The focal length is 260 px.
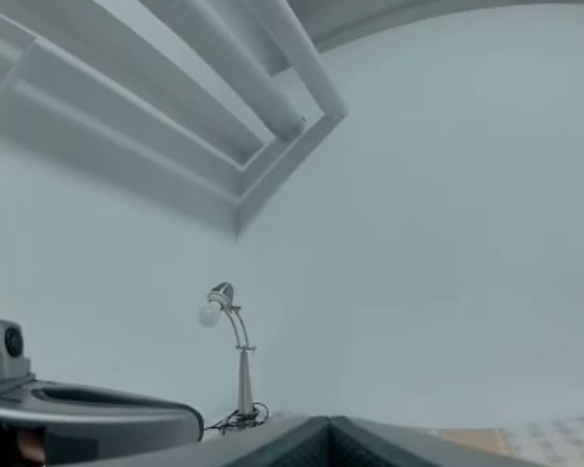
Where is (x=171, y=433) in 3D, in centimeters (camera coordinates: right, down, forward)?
(-6.4, 9.5, 10.2)

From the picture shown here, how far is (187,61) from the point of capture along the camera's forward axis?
103.6 cm

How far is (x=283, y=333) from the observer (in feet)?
2.824

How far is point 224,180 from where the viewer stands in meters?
1.188

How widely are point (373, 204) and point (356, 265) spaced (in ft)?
0.697

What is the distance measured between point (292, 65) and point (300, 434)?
1042 mm

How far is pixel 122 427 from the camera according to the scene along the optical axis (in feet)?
0.277

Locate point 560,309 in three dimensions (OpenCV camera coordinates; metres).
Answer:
(0.681, 0.161, 0.446)

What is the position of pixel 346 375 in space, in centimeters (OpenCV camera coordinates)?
(15.7, 42.2, 69.3)

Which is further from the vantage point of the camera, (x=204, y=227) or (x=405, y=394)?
(x=204, y=227)

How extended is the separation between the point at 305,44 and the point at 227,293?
0.807 meters

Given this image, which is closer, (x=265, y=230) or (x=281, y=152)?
(x=265, y=230)

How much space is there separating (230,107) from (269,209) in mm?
519

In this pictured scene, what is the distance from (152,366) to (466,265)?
3.164 feet

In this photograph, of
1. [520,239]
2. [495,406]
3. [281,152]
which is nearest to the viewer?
[495,406]

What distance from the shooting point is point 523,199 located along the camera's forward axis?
590mm

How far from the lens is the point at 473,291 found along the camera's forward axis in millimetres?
589

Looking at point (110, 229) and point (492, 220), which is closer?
point (492, 220)

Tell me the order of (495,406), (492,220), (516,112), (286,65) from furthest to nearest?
1. (286,65)
2. (516,112)
3. (492,220)
4. (495,406)

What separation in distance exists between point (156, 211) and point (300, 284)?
0.558m

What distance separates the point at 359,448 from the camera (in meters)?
0.064

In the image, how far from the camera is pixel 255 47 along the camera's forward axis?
54.34 inches

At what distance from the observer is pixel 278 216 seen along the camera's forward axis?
1050 millimetres
